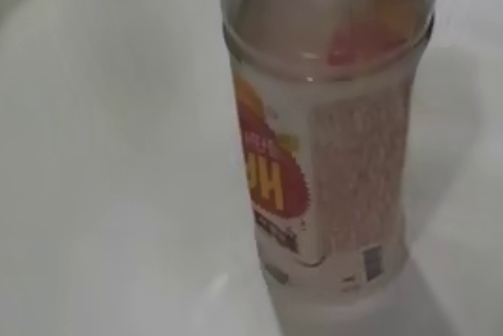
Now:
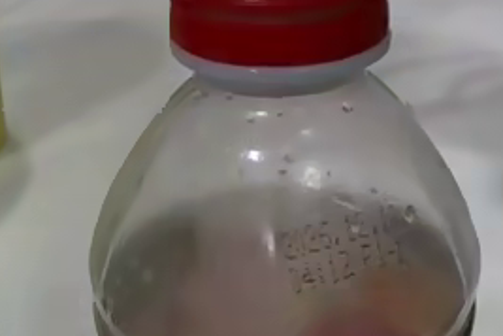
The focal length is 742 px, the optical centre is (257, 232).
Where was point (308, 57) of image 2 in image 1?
out of view
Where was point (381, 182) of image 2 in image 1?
out of view
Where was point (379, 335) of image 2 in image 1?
[384, 36]
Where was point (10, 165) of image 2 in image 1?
out of view
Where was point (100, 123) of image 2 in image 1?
out of view
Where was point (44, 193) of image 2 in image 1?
out of view
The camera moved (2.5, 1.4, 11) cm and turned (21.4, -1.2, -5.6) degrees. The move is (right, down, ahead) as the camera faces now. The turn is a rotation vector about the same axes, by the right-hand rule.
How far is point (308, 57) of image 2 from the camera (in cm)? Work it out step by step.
In image 1: out of view, so can't triangulate
Depth ≈ 9.8 cm
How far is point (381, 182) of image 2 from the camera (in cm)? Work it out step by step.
In image 1: out of view, so can't triangulate
Depth ≈ 10.7 cm
